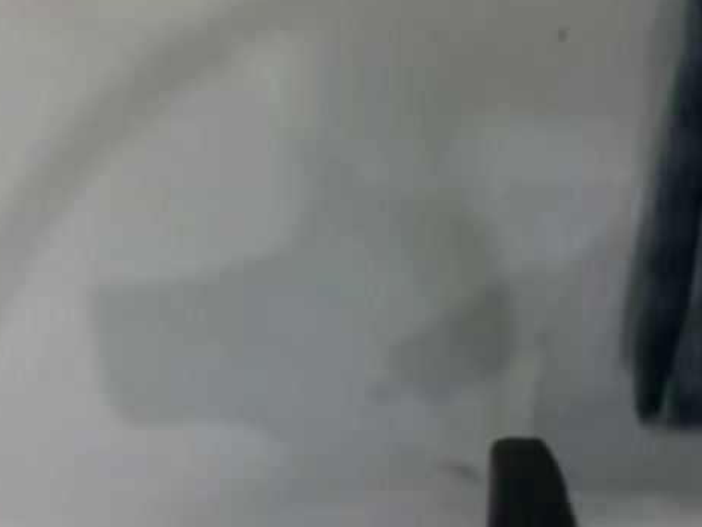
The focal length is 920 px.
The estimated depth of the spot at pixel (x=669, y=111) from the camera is 3.9 inches.
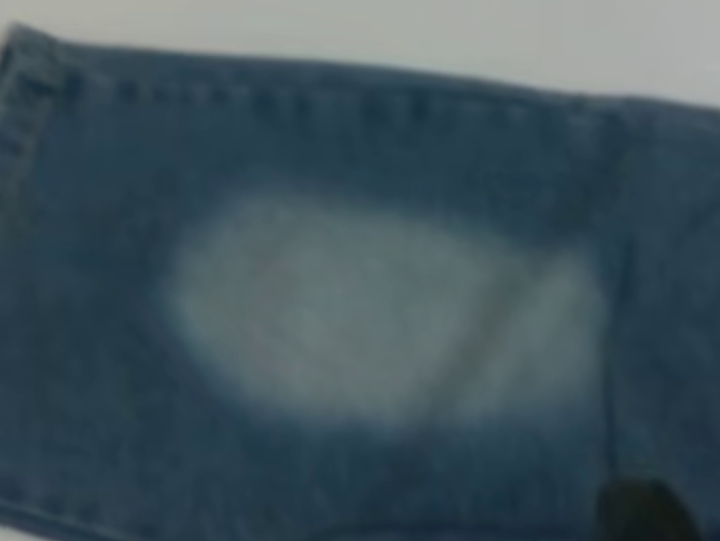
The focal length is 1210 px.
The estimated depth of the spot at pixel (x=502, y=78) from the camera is 18.9 inches.
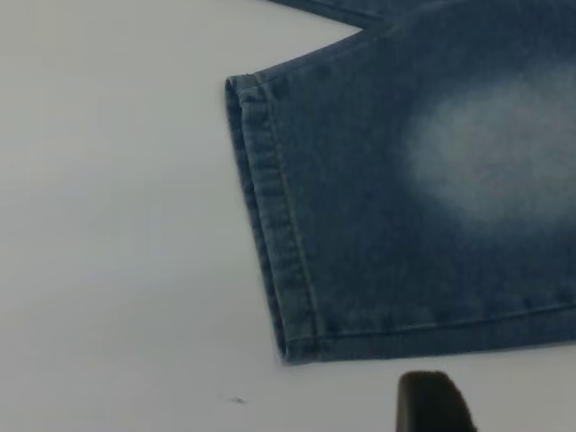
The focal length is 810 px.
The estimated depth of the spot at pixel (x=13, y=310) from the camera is 16.8 inches.
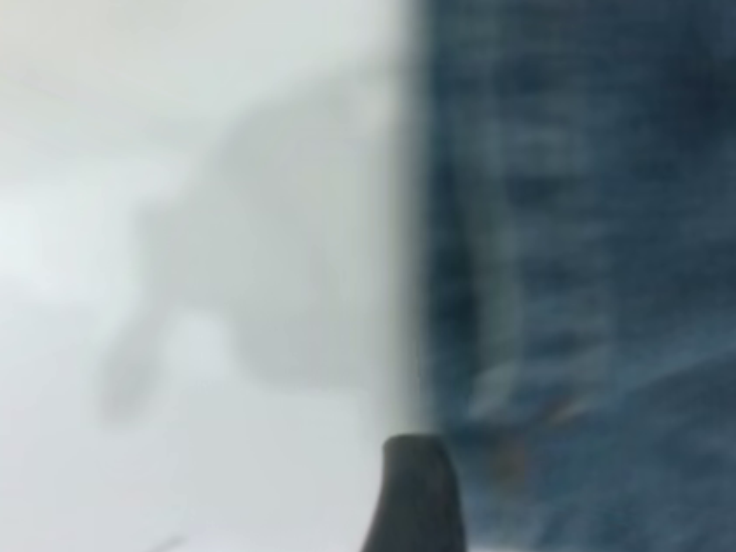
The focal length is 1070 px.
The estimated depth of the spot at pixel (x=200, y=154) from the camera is 7.4 inches.
